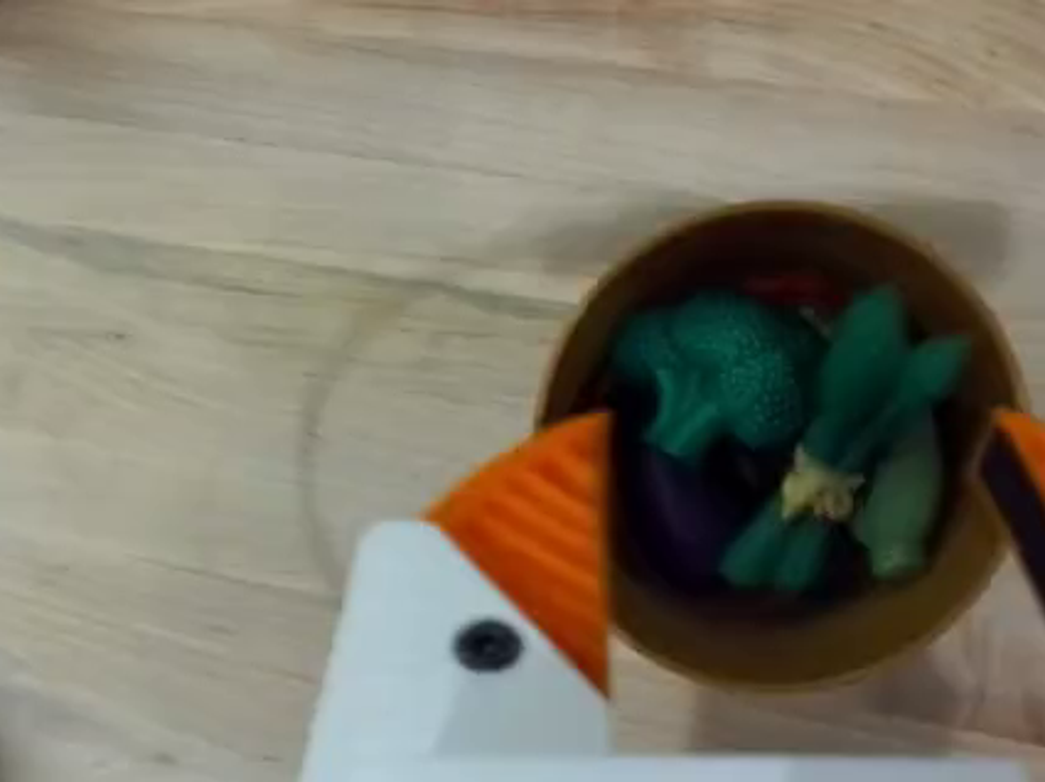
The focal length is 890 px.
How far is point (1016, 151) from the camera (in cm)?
34.4
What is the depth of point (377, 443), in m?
0.385
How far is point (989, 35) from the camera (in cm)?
34.7
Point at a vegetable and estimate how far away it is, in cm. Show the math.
Position in the image: (721, 355)
Endpoints: (655, 388), (816, 353)
Apparent size = sqrt((816 - 655)^2 + (388 - 353)^2) = 165 px
True size: about 5.4 cm
Distance from the camera = focal length * true size / apparent size = 890 * 5.4 / 165 = 29.1 cm
